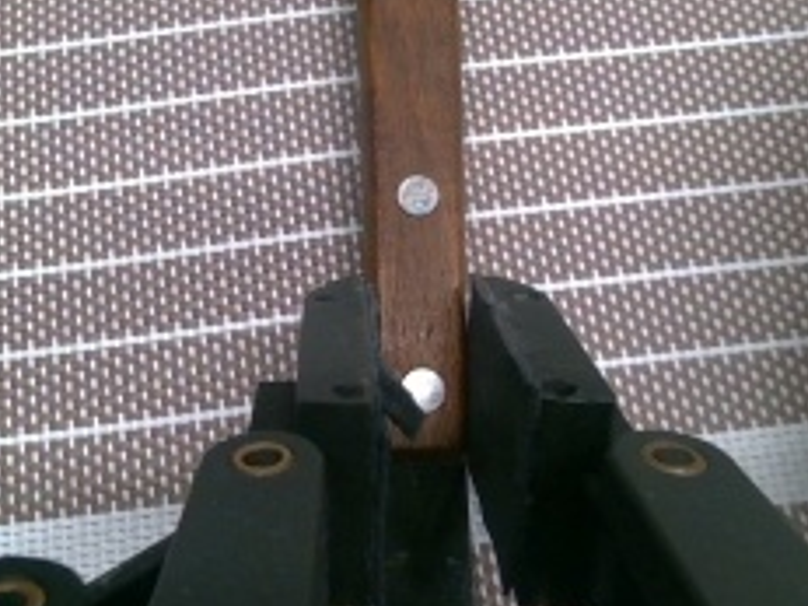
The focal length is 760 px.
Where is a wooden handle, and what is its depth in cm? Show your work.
Pixel: (428, 264)
Opposite edges: (363, 184), (461, 182)
Apparent span = √((461 − 363)² + (184 − 182)²) = 98 px
Physical span ≈ 1.3 cm
Depth = focal length × physical span / apparent span = 760 × 1.3 / 98 = 10.1 cm
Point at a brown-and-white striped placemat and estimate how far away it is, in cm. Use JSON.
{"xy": [89, 145], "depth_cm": 12.2}
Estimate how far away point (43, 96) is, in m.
0.124
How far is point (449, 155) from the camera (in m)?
0.099
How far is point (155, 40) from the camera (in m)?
0.126
